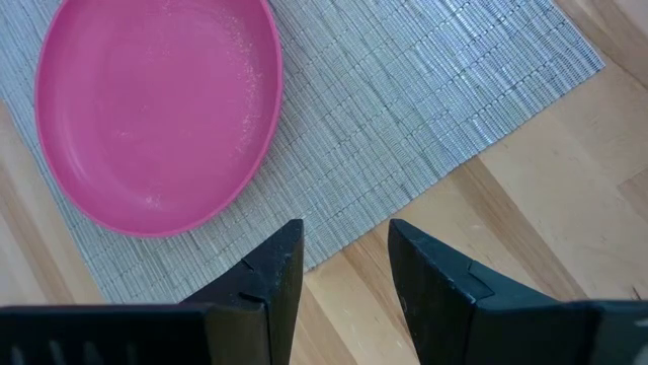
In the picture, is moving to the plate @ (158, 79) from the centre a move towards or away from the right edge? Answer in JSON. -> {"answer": "away from"}
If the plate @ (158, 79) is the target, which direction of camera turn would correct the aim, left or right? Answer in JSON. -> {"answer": "left"}
